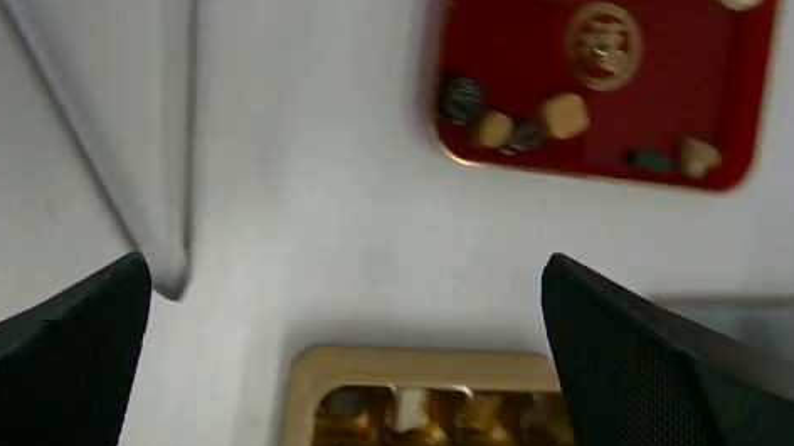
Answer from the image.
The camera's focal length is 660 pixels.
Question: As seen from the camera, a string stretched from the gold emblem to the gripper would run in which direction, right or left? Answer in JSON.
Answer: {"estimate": "left"}

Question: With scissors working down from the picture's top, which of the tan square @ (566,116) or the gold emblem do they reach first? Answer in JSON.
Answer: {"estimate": "the gold emblem"}

